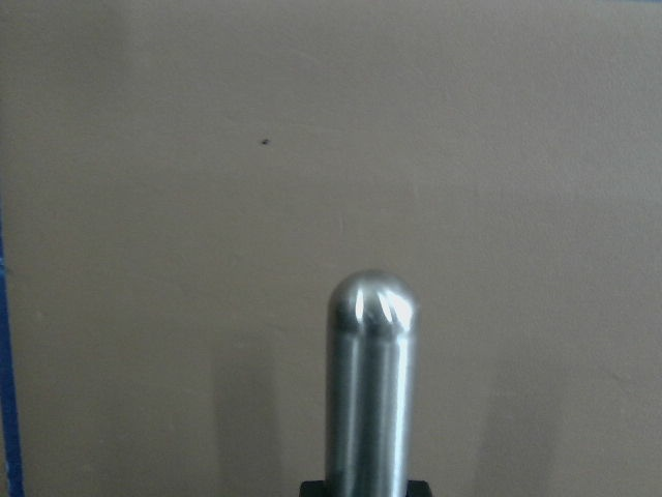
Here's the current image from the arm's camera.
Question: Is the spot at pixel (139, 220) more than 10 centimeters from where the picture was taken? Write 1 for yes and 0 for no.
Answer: 1

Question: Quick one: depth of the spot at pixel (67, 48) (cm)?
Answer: 21.6

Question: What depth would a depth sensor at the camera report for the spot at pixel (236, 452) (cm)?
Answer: 24.5

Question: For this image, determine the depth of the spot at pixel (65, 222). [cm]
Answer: 23.3

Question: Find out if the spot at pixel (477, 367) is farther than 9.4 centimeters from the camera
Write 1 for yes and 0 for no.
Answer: 1

